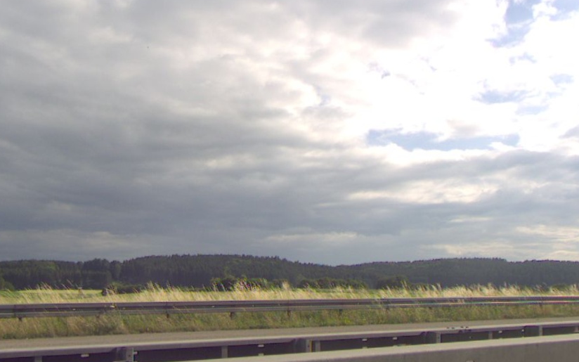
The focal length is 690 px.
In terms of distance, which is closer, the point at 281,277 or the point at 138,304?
the point at 138,304

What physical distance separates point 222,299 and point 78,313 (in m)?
4.18

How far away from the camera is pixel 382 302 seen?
22.6m

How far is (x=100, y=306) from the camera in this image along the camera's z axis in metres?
16.3

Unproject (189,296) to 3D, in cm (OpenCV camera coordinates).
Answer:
(-264, 291, 1792)

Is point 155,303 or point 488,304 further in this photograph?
point 488,304

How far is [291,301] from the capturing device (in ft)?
66.1

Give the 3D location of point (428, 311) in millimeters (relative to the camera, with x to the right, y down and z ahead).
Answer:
(4482, 4168, 23398)

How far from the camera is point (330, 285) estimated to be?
21325 mm

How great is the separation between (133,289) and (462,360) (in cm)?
910

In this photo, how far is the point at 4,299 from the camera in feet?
48.6

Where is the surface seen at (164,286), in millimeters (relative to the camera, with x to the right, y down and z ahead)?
(-3426, 2766, 18476)

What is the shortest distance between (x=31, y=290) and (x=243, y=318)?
5891mm

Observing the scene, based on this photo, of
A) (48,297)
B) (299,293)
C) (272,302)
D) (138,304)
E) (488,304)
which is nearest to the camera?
(48,297)

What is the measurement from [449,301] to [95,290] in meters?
12.8

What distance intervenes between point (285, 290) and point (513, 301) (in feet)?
30.3

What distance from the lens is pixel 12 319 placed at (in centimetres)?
1478

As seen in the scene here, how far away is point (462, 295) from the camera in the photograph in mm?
24903

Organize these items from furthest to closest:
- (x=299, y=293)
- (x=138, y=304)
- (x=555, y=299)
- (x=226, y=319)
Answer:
(x=555, y=299) > (x=299, y=293) > (x=226, y=319) > (x=138, y=304)

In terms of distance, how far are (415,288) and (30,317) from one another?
14.1 m

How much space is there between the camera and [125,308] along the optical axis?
17.1 meters

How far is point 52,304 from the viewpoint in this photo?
1554 centimetres

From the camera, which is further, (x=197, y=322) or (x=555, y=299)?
(x=555, y=299)
